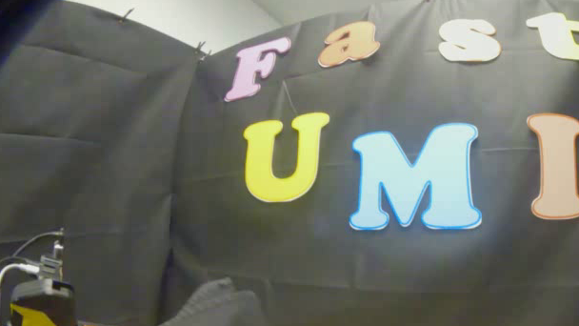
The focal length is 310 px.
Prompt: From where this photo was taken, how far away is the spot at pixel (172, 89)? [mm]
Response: The camera sees the spot at pixel (172, 89) at a depth of 1626 millimeters.

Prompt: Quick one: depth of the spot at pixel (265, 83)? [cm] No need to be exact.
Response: From the lens, the spot at pixel (265, 83) is about 125 centimeters away.

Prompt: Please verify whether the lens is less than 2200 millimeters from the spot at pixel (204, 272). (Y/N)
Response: Y

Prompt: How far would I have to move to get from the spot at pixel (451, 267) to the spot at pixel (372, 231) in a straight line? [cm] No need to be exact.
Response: From the spot at pixel (451, 267) to the spot at pixel (372, 231) it is 23 centimeters.

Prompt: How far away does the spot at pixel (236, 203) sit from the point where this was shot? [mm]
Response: In this image, the depth of the spot at pixel (236, 203) is roughly 1082 millimeters.

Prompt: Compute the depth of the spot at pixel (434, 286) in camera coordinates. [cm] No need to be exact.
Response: In camera coordinates, the spot at pixel (434, 286) has a depth of 60 centimeters.

